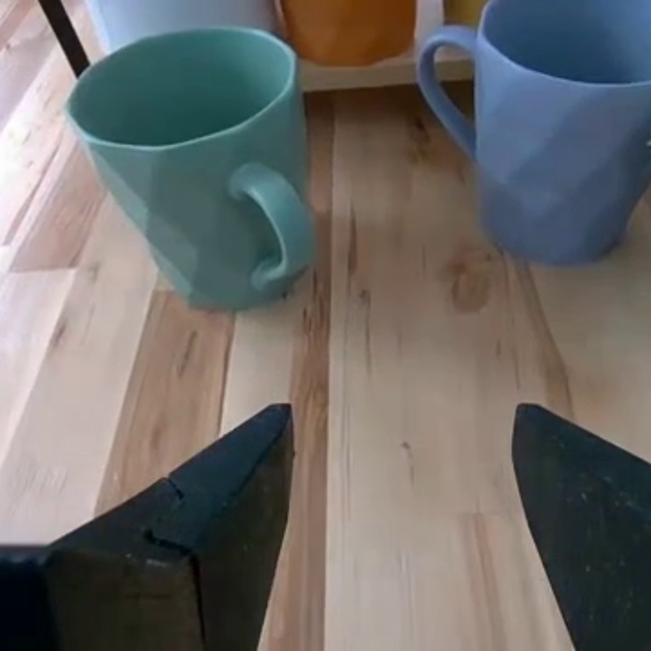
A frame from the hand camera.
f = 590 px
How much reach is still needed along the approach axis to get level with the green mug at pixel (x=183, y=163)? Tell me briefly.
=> Around 114 millimetres forward.
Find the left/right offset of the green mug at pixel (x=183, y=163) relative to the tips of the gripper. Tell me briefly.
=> 71 millimetres left, more or less.
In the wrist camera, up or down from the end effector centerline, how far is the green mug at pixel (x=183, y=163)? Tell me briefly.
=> 41 millimetres up relative to the gripper axis.
